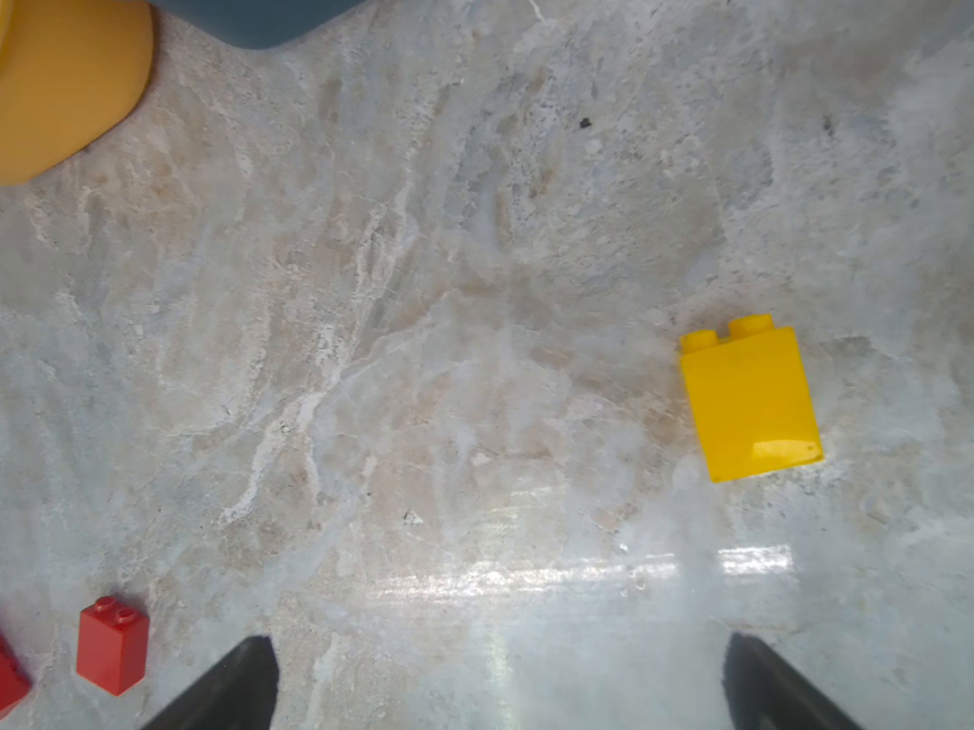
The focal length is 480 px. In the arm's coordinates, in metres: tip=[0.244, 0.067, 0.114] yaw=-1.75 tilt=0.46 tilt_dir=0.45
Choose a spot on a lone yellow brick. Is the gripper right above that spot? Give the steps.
Lone yellow brick: at (748, 400)
Where the gripper would land: (569, 498)
Gap right in the image ~ 0.057 m
Gap up in the image ~ 0.043 m
Image right, in the arm's axes = (cos(yaw), sin(yaw)) = (cos(-1.75), sin(-1.75)) = (-0.178, -0.984)
Image up, in the arm's axes = (-sin(yaw), cos(yaw)) = (0.984, -0.178)
Move = gap right * image right + gap up * image up = 0.057 * (-0.178, -0.984) + 0.043 * (0.984, -0.178) = (0.032, -0.064) m
New position = tip + move = (0.244, 0.067) + (0.032, -0.064) = (0.276, 0.003) m
Distance to move = sqrt(0.032**2 + (-0.064)**2) = 0.072 m
Lined up (within 0.02 m)? 0.072 >= 0.02, so no
